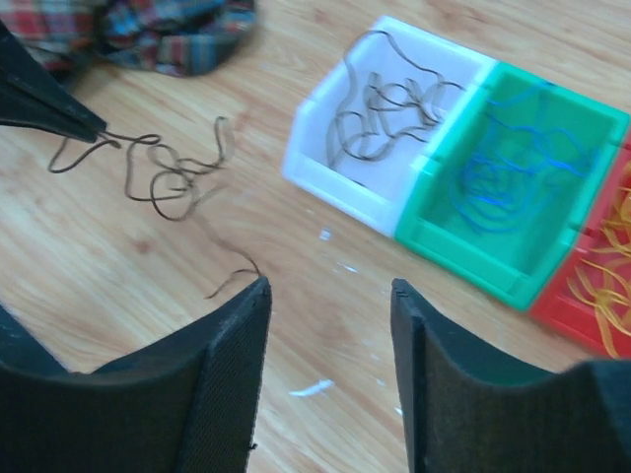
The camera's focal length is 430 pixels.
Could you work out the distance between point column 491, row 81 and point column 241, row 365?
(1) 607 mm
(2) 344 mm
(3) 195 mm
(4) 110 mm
(2)

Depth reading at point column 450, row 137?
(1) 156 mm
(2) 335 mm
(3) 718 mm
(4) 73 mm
(2)

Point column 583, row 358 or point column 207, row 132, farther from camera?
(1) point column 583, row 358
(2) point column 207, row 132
(2)

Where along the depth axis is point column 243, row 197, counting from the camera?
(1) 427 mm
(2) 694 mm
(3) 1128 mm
(1)

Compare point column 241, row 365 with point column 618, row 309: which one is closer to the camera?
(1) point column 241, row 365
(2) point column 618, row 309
(1)

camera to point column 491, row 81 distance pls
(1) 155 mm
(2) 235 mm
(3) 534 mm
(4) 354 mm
(4)

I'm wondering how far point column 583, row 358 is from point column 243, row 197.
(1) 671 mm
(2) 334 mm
(2)

